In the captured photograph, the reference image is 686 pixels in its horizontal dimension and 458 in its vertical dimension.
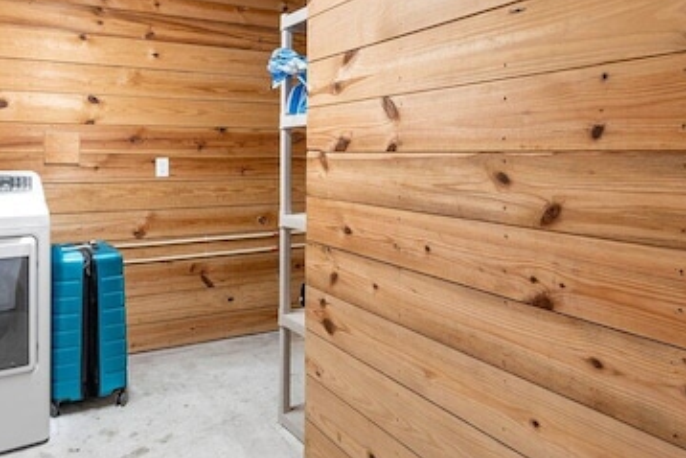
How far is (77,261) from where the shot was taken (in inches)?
103

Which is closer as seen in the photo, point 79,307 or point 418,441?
point 418,441

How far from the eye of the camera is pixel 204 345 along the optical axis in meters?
3.66

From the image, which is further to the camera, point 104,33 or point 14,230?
point 104,33

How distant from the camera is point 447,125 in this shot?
1447mm

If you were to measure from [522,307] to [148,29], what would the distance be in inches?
114

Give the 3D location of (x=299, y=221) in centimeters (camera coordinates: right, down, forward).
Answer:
(-18, -4, 243)

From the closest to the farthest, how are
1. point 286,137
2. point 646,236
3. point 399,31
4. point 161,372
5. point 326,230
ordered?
point 646,236, point 399,31, point 326,230, point 286,137, point 161,372

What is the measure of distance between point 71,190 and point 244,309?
1311 millimetres

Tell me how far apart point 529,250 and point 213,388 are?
2178mm

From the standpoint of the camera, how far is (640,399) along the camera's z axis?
1071 millimetres

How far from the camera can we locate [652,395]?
1.05 meters

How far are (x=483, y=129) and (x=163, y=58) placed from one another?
2632 millimetres

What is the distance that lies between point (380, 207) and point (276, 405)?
56.6 inches

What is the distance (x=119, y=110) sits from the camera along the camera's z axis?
331 cm

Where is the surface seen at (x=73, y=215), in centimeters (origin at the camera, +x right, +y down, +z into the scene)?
(-153, -8, 324)

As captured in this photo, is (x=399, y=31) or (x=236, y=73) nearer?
(x=399, y=31)

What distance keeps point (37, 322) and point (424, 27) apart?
193cm

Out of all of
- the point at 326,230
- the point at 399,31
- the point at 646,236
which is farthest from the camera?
the point at 326,230

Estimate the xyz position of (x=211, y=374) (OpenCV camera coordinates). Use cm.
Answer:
(-71, 77, 319)

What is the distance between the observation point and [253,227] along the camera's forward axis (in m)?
3.82

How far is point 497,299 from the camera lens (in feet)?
4.42

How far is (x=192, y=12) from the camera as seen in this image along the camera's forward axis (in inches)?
137
